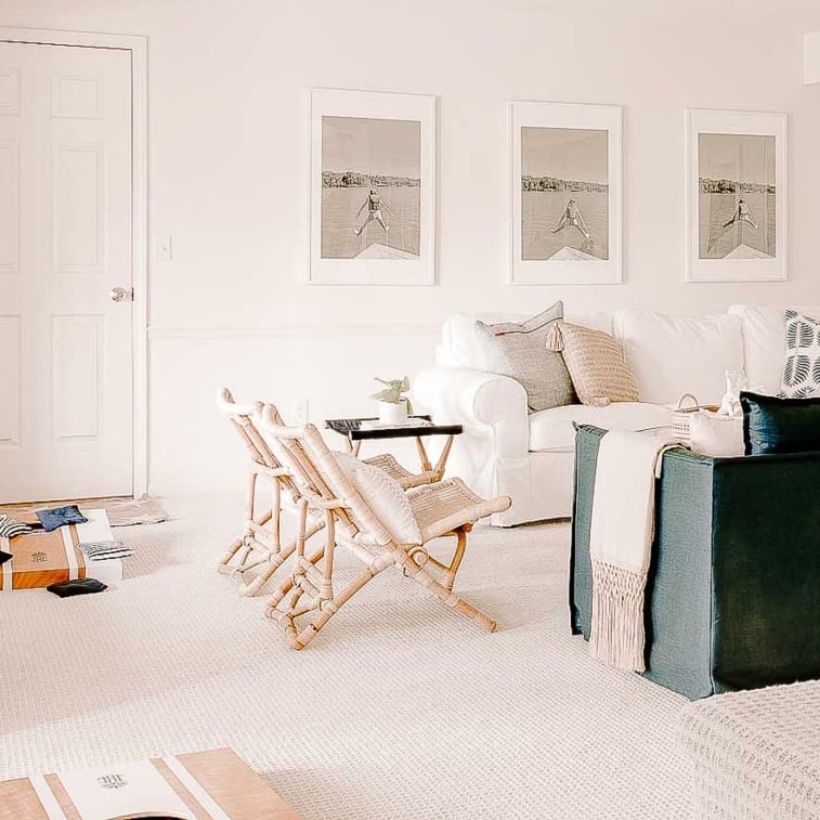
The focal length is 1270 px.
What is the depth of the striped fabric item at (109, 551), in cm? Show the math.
Edge pixels: (82, 553), (130, 548)
Actual span: about 19.4 cm
Apparent span = sqrt((130 - 82)^2 + (553 - 548)^2) = 48 px
Depth = focal length * actual span / apparent span = 1270 * 19.4 / 48 = 513.3 cm
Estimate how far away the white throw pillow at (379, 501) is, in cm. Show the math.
Edge pixels: (349, 455), (417, 545)
Actual span: about 35.1 cm
Apparent span = sqrt((417 - 349)^2 + (545 - 455)^2) = 113 px
Depth = focal length * actual span / apparent span = 1270 * 35.1 / 113 = 394.5 cm
